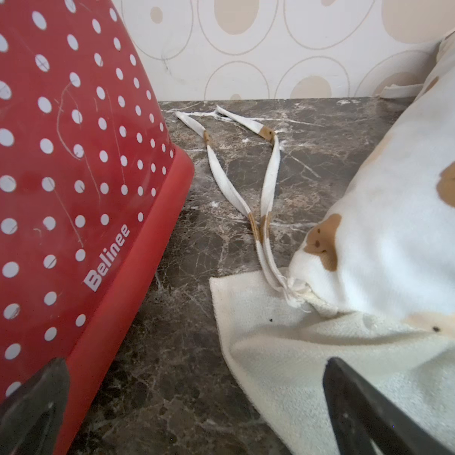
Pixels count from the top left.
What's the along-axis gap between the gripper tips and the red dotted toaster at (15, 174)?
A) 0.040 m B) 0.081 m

A

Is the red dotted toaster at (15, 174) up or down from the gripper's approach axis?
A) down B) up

B

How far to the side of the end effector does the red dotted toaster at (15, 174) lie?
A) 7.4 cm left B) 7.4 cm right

A

